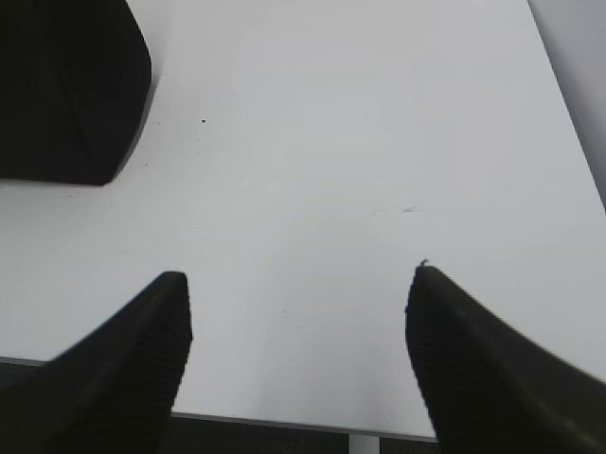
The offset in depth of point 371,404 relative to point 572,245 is -8.5 cm.
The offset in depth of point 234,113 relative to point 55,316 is 13.2 cm.
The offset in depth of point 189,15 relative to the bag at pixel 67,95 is 21.8 cm.
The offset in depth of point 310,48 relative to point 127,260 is 17.0 cm.
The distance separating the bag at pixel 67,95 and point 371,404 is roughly 32.2 cm.
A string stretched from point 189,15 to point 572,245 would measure 49.3 cm.
